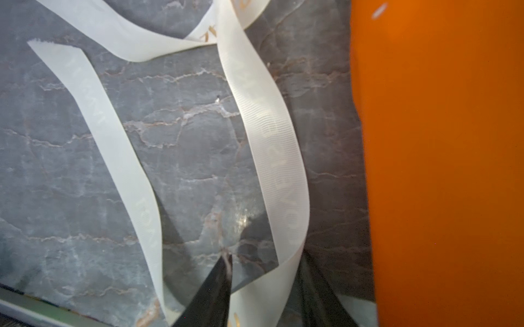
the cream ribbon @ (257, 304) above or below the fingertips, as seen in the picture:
below
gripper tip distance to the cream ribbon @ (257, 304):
1.1 in
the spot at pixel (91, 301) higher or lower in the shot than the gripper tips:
lower
